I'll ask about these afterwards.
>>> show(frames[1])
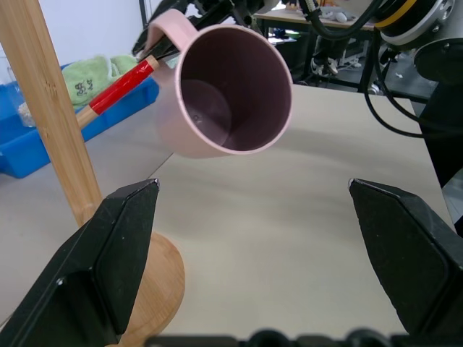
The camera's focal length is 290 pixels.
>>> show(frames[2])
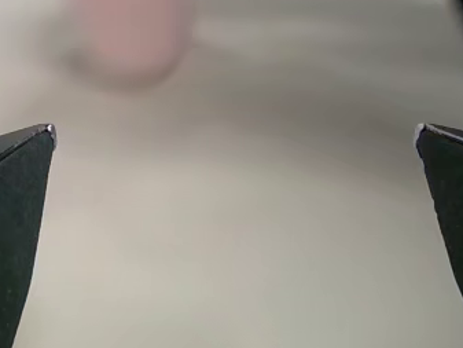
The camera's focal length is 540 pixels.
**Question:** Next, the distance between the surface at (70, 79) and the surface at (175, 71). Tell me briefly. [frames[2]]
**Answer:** Around 2.9 inches.

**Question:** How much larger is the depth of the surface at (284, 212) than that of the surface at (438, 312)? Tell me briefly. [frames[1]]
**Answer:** 11.8 inches, approximately.

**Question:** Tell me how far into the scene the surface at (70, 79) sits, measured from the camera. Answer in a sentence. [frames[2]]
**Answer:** The surface at (70, 79) sits about 14.6 inches away.

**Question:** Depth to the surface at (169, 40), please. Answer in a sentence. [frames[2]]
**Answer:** It's about 15.0 inches away.

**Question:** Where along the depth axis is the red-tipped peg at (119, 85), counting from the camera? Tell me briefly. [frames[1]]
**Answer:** About 8.6 inches.

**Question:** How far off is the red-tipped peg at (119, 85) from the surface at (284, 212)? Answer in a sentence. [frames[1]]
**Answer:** That's roughly 9.5 inches.

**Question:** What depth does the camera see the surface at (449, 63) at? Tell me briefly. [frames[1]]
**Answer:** Roughly 10.7 inches from the viewpoint.

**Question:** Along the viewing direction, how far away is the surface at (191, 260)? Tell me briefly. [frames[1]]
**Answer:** Maybe 12.1 inches.

